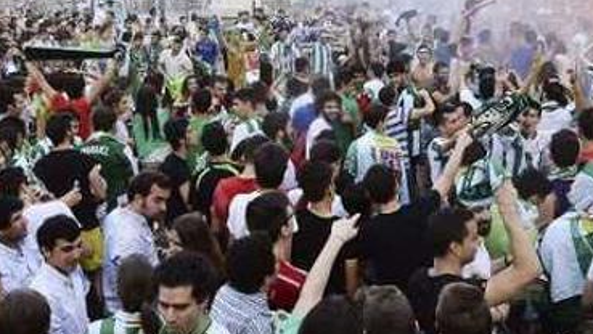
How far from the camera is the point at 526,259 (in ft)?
11.3

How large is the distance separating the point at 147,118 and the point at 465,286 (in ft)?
28.4

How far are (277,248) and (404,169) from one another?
255 centimetres

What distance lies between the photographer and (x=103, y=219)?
5263mm

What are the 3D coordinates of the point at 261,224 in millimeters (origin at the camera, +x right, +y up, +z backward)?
(-181, -286, -3891)

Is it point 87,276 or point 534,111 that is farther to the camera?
point 534,111

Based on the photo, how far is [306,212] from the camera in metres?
4.27

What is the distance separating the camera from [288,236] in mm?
4137

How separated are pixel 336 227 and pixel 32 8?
41216mm

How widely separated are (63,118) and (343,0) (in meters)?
36.5

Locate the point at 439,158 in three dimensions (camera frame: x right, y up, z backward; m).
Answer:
(1.21, 0.08, -6.47)

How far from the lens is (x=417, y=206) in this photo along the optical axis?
4.29 metres

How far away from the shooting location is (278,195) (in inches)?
162

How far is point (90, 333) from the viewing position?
312cm

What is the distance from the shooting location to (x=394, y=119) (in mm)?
6835

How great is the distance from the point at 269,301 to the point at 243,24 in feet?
57.4

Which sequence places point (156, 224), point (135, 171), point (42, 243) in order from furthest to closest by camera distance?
point (135, 171), point (156, 224), point (42, 243)

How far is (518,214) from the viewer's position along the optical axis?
11.7ft

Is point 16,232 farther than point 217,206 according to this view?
No

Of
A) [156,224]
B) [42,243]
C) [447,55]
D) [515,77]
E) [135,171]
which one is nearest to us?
[42,243]

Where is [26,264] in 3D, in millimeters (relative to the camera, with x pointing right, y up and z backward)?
(-1469, -524, -4169)

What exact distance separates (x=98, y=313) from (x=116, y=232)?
71 centimetres

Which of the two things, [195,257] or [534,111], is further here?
[534,111]
